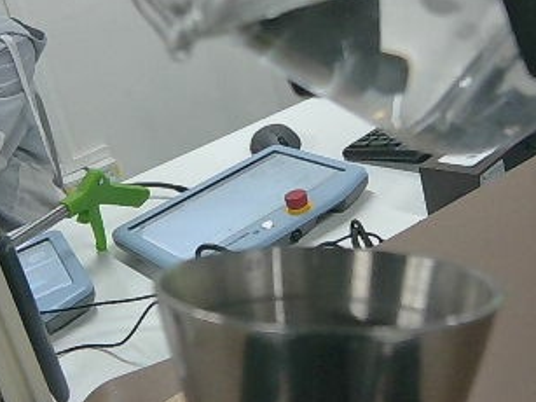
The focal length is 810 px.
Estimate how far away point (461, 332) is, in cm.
14.6
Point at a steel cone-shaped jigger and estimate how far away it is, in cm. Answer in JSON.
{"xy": [325, 360], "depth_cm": 13.9}
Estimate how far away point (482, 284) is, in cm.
20.2
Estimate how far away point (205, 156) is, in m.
1.35
